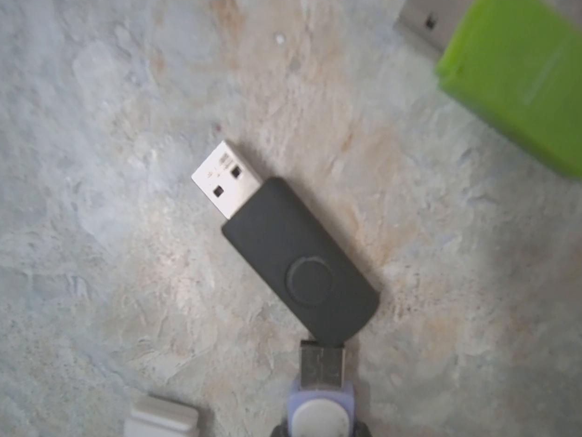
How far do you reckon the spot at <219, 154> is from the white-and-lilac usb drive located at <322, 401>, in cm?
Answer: roughly 6.4 cm
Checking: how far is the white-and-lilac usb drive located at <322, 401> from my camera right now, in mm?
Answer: roughly 78 mm
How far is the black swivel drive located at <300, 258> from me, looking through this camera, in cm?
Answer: roughly 7.7 cm
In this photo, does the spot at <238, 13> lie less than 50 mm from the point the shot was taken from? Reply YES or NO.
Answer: NO
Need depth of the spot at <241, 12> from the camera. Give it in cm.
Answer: roughly 7.9 cm
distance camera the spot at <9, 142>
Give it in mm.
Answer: roughly 90 mm
